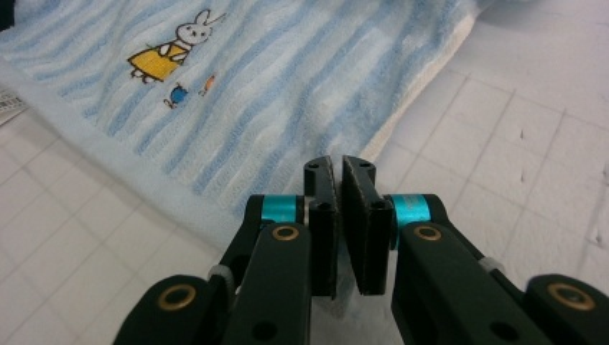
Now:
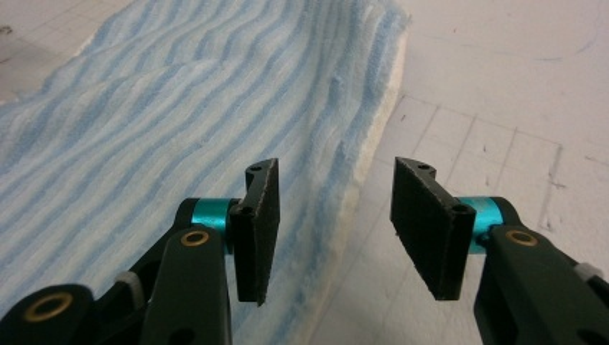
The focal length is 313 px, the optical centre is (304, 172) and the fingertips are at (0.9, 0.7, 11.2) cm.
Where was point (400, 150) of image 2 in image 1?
[417, 130]
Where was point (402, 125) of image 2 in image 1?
[423, 99]
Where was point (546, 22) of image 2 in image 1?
out of view
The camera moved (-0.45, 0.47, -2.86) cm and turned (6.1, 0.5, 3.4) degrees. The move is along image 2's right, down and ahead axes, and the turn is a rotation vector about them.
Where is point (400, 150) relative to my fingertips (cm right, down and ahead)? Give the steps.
Same point in image 1: (417, 130)
Lens distortion: small
With the camera's turn undone = (417, 130) rotated by (-6.1, -0.5, -3.4) degrees = (411, 157)
Shift in x = 411 − 400 = 11 px
Pixels from centre = 411 − 304 = 107 px
Depth = (focal length × move right − pixels from centre × move ahead) / shift = (313 × (-0.45) − 107 × (-2.86)) / 11 = (-140.85 − (-306.02)) / 11 = 165.17 / 11 = 15.0 cm
Right of the camera = (x − centre x) × depth / focal length = (400 − 304) × 15.0 / 313 = 4.6 cm
Down from the camera = (y − centre y) × depth / focal length = (150 − 172) × 15.0 / 313 = -1.1 cm
From the fingertips = (right, down, depth) − fingertips = (4.6, -1.1, 15.0) − (0.9, 0.7, 11.2) = (3.7, -1.8, 3.8) cm
Between the fingers? no
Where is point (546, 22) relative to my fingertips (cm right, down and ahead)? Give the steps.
Same point in image 1: out of view, so can't triangulate
Depth ≈ 20.0 cm
Right of the camera ≈ 15.6 cm
Down from the camera ≈ -9.7 cm
From the fingertips = (right, down, depth) − fingertips = (15.6, -9.7, 20.0) − (0.9, 0.7, 11.2) = (14.7, -10.4, 8.8) cm
Between the fingers? no
